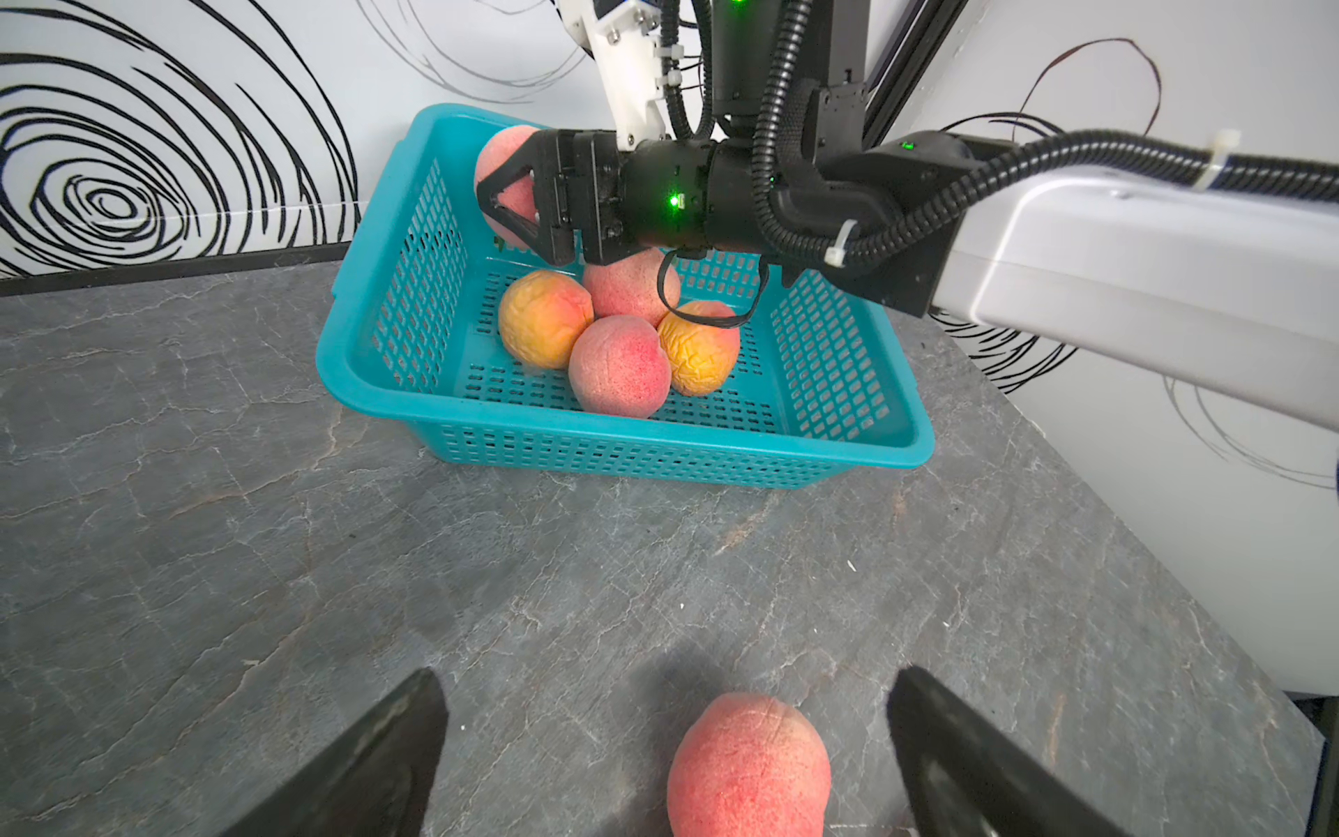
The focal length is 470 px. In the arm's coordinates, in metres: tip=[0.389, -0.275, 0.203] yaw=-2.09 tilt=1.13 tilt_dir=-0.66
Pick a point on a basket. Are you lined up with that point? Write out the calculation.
Basket: pixel (616, 461)
Where the gripper would land, going straight down: (557, 755)
Error right in the image ~ 0.013 m
Error up in the image ~ 0.148 m
Image right, in the arm's axes = (cos(yaw), sin(yaw)) = (cos(-2.09), sin(-2.09)) = (-0.496, -0.868)
Image up, in the arm's axes = (-sin(yaw), cos(yaw)) = (0.868, -0.496)
Move = error right * image right + error up * image up = 0.013 * (-0.496, -0.868) + 0.148 * (0.868, -0.496) = (0.122, -0.085) m
Goal = tip + move = (0.389, -0.275) + (0.122, -0.085) = (0.511, -0.360) m
Length of the move = sqrt(0.122**2 + (-0.085)**2) = 0.149 m
Lined up (within 0.02 m)? 0.149 >= 0.02, so no
